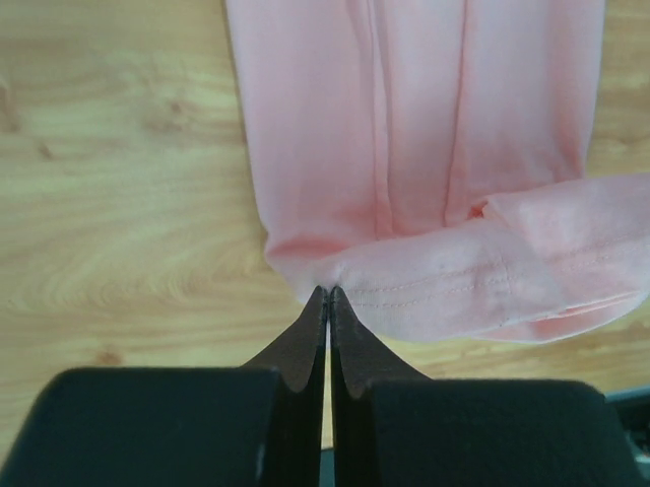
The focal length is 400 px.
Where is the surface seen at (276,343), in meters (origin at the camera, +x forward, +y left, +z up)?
(0.092, 0.013, -0.023)

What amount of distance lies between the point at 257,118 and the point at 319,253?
0.317 ft

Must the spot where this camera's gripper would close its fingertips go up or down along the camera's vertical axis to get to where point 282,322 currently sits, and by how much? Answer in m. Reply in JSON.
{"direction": "down", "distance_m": 0.036}

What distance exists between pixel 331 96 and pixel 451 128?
0.287 feet

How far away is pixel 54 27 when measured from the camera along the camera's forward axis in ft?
0.687

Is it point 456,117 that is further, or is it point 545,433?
point 456,117

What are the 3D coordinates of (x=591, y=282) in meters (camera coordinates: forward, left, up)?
(0.179, -0.119, -0.017)

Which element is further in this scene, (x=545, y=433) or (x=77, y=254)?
(x=77, y=254)

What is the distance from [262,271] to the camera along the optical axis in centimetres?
27.8

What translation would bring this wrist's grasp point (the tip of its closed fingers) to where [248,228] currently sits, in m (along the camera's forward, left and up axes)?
(0.117, 0.055, 0.032)

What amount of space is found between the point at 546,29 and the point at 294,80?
0.580ft

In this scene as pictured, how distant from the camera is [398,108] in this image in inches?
10.31

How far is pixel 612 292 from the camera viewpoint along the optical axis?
180 mm

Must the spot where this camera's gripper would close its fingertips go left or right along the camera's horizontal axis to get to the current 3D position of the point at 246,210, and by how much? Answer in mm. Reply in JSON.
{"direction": "left", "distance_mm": 55}

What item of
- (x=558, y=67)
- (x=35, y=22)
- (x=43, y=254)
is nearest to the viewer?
(x=35, y=22)

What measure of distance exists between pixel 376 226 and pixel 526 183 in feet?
0.401

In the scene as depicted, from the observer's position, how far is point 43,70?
0.703ft

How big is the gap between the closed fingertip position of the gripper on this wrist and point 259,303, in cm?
14.6

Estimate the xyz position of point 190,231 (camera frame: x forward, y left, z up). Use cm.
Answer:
(25.8, 9.2, 1.0)

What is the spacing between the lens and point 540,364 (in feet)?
1.194

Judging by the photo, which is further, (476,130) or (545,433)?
(476,130)

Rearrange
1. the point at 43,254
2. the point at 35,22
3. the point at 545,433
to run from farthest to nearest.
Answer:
the point at 43,254 > the point at 35,22 > the point at 545,433

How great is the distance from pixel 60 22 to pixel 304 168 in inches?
6.03

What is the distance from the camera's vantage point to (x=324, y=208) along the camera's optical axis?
0.273 metres

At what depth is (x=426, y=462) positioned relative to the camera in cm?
2.9

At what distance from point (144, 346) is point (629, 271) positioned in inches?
11.42

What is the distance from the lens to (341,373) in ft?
0.243
